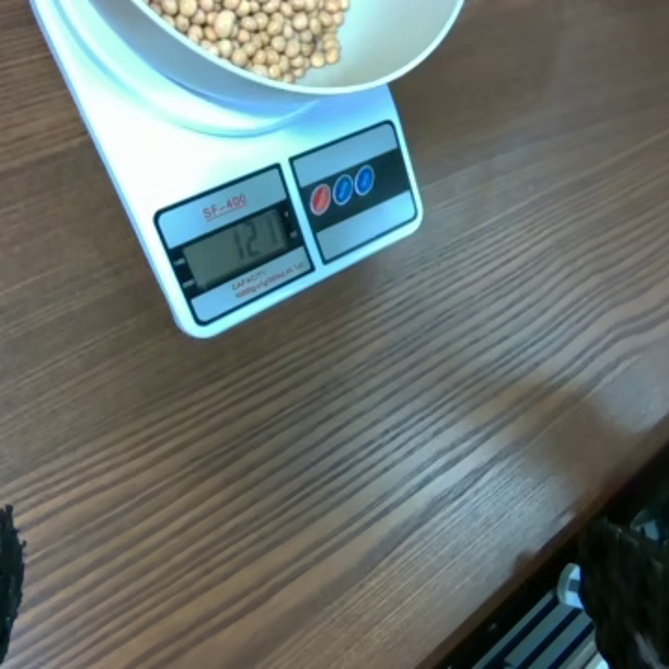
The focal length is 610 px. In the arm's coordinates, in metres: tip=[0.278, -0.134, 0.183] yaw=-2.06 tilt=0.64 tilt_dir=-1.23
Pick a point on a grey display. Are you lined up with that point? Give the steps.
Grey display: at (246, 242)
Where the gripper would land if lowered straight down: (115, 409)
Error right in the image ≈ 0.056 m
Error up in the image ≈ 0.078 m
Image right, in the arm's axes = (cos(yaw), sin(yaw)) = (cos(-2.06), sin(-2.06)) = (-0.470, -0.883)
Image up, in the arm's axes = (-sin(yaw), cos(yaw)) = (0.883, -0.470)
Move = error right × image right + error up × image up = 0.056 × (-0.470, -0.883) + 0.078 × (0.883, -0.470) = (0.043, -0.086) m
Goal = tip + move = (0.278, -0.134) + (0.043, -0.086) = (0.321, -0.220) m
Distance to move = √(0.043² + (-0.086)²) = 0.096 m
Lined up (within 0.02 m)? 0.096 ≥ 0.02, so no
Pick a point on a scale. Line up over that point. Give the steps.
Scale: at (266, 188)
Where the gripper would land if lowered straight down: (115, 409)
Error right in the image ≈ 0.064 m
Error up in the image ≈ 0.103 m
Image right, in the arm's axes = (cos(yaw), sin(yaw)) = (cos(-2.06), sin(-2.06)) = (-0.470, -0.883)
Image up, in the arm's axes = (-sin(yaw), cos(yaw)) = (0.883, -0.470)
Move = error right × image right + error up × image up = 0.064 × (-0.470, -0.883) + 0.103 × (0.883, -0.470) = (0.061, -0.105) m
Goal = tip + move = (0.278, -0.134) + (0.061, -0.105) = (0.339, -0.239) m
Distance to move = √(0.061² + (-0.105)²) = 0.121 m
Lined up before moving (within 0.02 m)? 0.121 ≥ 0.02, so no
